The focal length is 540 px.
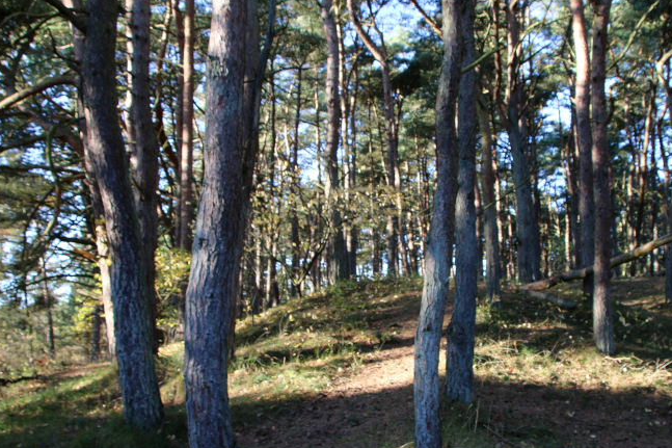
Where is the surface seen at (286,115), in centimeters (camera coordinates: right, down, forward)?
(-212, -475, 2442)

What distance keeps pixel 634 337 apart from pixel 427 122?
12.4m

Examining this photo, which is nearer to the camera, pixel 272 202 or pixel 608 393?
pixel 608 393

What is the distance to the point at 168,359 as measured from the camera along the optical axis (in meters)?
10.2

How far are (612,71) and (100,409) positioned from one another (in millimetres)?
19555

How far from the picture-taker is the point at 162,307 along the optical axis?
11.7 m

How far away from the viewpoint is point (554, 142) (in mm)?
28520

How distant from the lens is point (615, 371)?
876cm

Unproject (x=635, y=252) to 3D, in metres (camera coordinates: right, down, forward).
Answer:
(5.57, 0.52, 9.50)

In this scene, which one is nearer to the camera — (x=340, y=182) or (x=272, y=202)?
(x=272, y=202)

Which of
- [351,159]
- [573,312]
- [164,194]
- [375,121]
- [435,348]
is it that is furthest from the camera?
[375,121]

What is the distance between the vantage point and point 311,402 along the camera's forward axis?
8.18m

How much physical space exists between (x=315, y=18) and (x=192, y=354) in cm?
1442

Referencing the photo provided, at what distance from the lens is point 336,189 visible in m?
13.5

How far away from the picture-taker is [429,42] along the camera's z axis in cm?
1762

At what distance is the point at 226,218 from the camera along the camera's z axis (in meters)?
5.87

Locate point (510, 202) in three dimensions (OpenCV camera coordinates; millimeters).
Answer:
(9430, -1173, 28297)

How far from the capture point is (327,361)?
379 inches

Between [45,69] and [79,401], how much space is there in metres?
7.01

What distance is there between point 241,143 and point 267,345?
537cm

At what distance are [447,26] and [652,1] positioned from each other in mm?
13256

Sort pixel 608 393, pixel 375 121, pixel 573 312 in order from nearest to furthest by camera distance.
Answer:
pixel 608 393 → pixel 573 312 → pixel 375 121

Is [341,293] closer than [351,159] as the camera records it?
Yes
